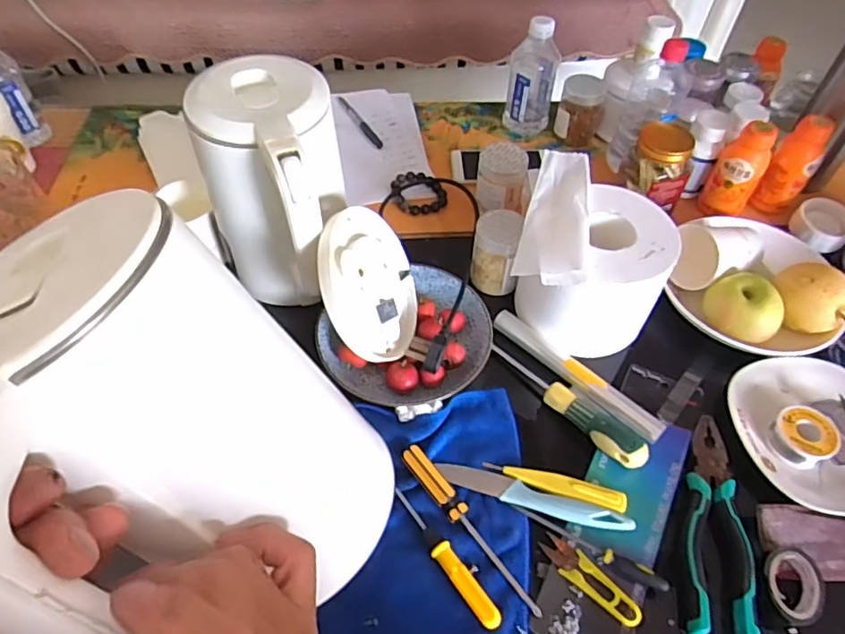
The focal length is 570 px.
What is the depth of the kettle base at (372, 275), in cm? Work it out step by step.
Edge pixels: (346, 207), (386, 363)
True size parallel to the image plane ≈ 15.6 cm
Apparent size = √((386 − 346)² + (363 − 207)²) = 161 px
Distance from the camera = focal length × true size ÷ apparent size = 570 × 15.6 ÷ 161 = 55.2 cm
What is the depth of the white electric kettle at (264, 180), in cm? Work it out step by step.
Edge pixels: (249, 55), (287, 305)
True size parallel to the image plane ≈ 25.9 cm
Apparent size = √((287 − 249)² + (305 − 55)²) = 253 px
Distance from the camera = focal length × true size ÷ apparent size = 570 × 25.9 ÷ 253 = 58.4 cm
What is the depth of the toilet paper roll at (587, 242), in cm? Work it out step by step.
Edge pixels: (629, 190), (552, 346)
True size parallel to the image plane ≈ 18.8 cm
Apparent size = √((629 − 552)² + (346 − 190)²) = 174 px
Distance from the camera = focal length × true size ÷ apparent size = 570 × 18.8 ÷ 174 = 61.6 cm
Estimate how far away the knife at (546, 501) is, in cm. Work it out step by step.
Edge pixels: (435, 464), (633, 530)
True size parallel to the image plane ≈ 19.2 cm
Apparent size = √((633 − 435)² + (530 − 464)²) = 209 px
Distance from the camera = focal length × true size ÷ apparent size = 570 × 19.2 ÷ 209 = 52.4 cm
